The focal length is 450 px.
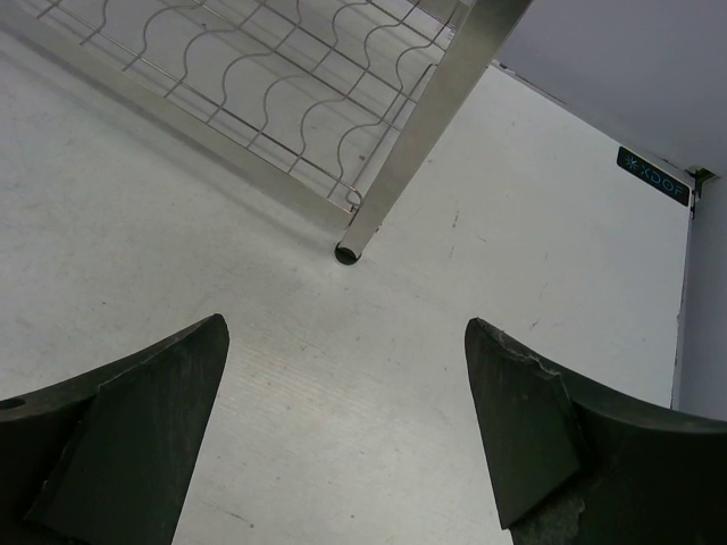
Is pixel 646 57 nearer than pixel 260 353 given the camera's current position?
No

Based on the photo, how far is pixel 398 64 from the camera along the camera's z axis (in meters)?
0.493

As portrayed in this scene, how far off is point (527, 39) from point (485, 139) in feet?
0.480

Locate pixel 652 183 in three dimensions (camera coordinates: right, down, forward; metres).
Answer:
(0.362, -0.120, 0.552)

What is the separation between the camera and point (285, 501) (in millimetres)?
322

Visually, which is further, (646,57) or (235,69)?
(646,57)

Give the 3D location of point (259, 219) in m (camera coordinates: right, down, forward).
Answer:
(-0.091, -0.052, 0.390)

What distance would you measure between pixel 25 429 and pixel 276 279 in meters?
0.317

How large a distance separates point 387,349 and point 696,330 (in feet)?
1.209

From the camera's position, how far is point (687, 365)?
18.61 inches

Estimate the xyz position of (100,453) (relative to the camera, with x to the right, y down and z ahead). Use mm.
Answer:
(-47, 31, 79)

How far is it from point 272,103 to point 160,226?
0.165 meters

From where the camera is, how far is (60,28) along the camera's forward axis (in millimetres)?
397

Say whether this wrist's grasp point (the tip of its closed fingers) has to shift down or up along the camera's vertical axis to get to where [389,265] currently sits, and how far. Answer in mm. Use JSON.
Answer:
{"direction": "up", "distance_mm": 29}

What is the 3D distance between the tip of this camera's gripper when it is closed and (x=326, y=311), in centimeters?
23.1

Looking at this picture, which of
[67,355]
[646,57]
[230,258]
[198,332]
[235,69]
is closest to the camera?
[198,332]

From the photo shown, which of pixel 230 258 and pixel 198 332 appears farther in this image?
pixel 230 258

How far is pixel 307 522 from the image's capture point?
0.321m

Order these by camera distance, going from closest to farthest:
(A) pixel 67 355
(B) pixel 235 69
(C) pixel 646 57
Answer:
1. (A) pixel 67 355
2. (B) pixel 235 69
3. (C) pixel 646 57

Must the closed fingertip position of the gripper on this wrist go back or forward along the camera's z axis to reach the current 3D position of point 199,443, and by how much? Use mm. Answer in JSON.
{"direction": "back", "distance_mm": 23}

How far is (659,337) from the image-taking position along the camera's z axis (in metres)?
0.470

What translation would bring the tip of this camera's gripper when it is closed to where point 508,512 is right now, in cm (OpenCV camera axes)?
(4.2, 4.1, -4.1)

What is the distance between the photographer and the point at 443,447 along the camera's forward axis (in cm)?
36.7

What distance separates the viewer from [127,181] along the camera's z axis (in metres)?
0.369

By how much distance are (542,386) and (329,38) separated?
489 mm

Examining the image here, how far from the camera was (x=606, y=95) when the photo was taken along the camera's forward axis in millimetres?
547
